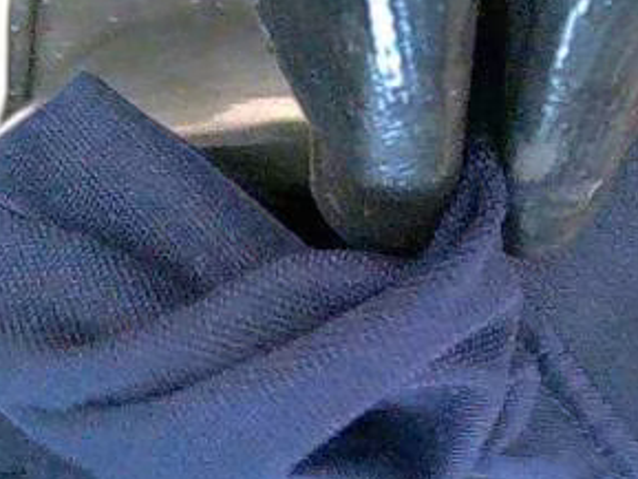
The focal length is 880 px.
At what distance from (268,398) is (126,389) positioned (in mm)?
18

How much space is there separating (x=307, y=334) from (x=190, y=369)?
1.4 centimetres

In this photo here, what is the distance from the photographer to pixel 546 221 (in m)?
0.081

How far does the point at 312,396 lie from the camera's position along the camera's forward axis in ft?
0.278

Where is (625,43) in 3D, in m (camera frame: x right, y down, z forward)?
(0.022, -0.014, 0.062)

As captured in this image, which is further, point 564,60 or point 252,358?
point 252,358

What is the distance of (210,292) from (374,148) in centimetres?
3.0

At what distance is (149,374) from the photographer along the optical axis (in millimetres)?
94

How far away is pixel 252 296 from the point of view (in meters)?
0.088

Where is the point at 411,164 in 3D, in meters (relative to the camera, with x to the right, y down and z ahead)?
(0.007, -0.006, 0.069)

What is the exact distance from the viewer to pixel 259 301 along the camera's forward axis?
0.087 meters

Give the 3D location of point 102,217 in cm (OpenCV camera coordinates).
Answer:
(-2.4, -0.2, 10.4)

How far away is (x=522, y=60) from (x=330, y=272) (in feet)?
0.095

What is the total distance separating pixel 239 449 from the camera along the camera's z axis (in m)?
0.095

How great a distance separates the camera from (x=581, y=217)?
3.24 inches

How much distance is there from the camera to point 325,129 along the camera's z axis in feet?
0.230

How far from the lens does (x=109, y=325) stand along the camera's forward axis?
9.7 centimetres

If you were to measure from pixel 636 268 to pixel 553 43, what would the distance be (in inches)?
2.55

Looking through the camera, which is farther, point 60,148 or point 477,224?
point 60,148

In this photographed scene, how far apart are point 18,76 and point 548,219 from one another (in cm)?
38.4
